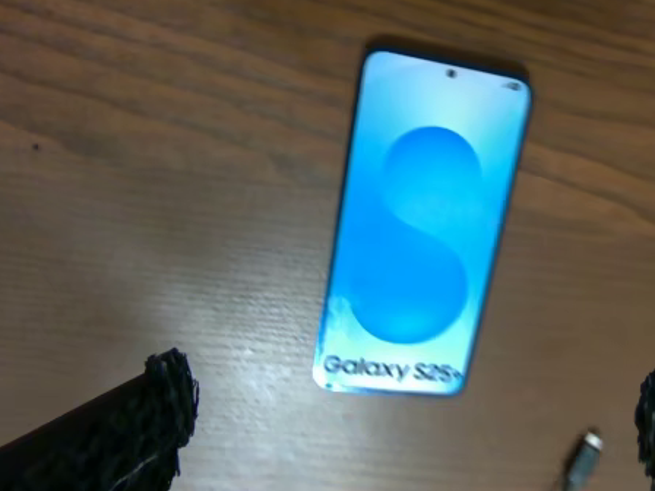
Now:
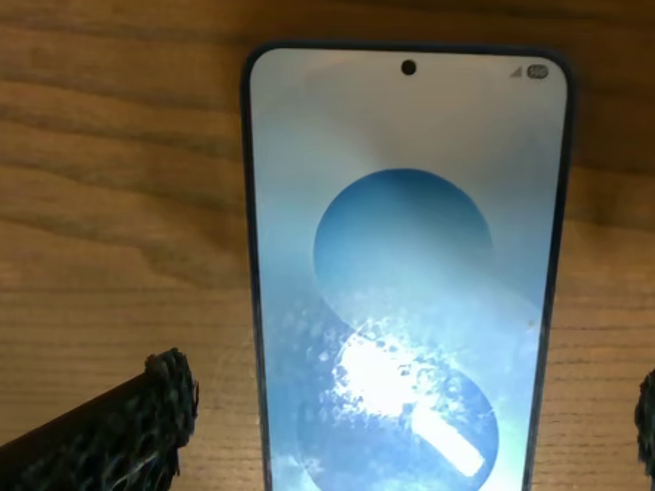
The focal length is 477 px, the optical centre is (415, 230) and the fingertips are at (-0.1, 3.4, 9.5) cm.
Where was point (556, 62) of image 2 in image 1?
[524, 83]
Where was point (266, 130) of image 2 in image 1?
[370, 95]
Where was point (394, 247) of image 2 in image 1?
[426, 170]
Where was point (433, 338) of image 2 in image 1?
[437, 224]
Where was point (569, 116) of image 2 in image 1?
[527, 112]
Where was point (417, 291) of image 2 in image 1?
[433, 197]
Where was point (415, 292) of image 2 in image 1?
[431, 197]
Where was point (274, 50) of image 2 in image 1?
[381, 52]
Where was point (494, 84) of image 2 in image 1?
[492, 89]
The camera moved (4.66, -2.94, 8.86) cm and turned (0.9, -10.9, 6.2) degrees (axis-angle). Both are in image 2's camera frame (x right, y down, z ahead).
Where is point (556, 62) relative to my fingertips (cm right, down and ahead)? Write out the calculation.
In image 1: (524, 83)
Lens distortion: small
Corrected for the turn = (524, 83) rotated by (-0.9, 10.9, -6.2) degrees = (606, 66)
Shift in x = 606 - 556 = 50 px
Pixels from centre = 606 - 415 = 191 px
Depth = (focal length * move right - pixels from centre * move ahead) / shift = (477 * 4.66 - 191 * 8.86) / 50 = (2222.82 - 1692.26) / 50 = 530.56 / 50 = 10.6 cm
Right of the camera = (x - centre x) * depth / focal length = (556 - 415) * 10.6 / 477 = 3.1 cm
Down from the camera = (y - centre y) * depth / focal length = (62 - 230) * 10.6 / 477 = -3.7 cm
From the fingertips = (right, down, depth) - fingertips = (3.1, -3.7, 10.6) - (-0.1, 3.4, 9.5) = (3.2, -7.1, 1.1) cm
Is that point where the fingertips would close? no
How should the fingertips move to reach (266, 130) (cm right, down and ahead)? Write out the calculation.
In image 1: (370, 95)
Lens distortion: small
Corrected for the turn = (370, 95) rotated by (-0.9, 10.9, -6.2) degrees = (447, 104)
Shift in x = 447 - 266 = 181 px
Pixels from centre = 447 - 415 = 32 px
Depth = (focal length * move right - pixels from centre * move ahead) / shift = (477 * 4.66 - 32 * 8.86) / 181 = (2222.82 - 283.52) / 181 = 1939.3 / 181 = 10.7 cm
Right of the camera = (x - centre x) * depth / focal length = (266 - 415) * 10.7 / 477 = -3.3 cm
Down from the camera = (y - centre y) * depth / focal length = (130 - 230) * 10.7 / 477 = -2.2 cm
From the fingertips = (right, down, depth) - fingertips = (-3.3, -2.2, 10.7) - (-0.1, 3.4, 9.5) = (-3.2, -5.6, 1.2) cm
Is that point where the fingertips would close? no
